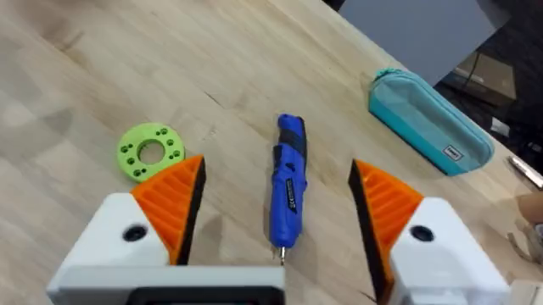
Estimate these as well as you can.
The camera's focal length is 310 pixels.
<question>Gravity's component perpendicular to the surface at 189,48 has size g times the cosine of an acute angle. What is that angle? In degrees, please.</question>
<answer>around 0°</answer>
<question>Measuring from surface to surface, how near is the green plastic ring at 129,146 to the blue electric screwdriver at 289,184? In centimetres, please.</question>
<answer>around 12.1 cm</answer>
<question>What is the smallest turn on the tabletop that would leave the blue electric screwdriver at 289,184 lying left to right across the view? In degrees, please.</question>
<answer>around 87°</answer>
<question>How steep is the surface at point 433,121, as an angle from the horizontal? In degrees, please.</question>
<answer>around 75°</answer>
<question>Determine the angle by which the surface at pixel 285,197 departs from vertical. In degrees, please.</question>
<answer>around 68°</answer>
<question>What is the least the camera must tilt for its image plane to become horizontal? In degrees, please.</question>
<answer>around 21°</answer>
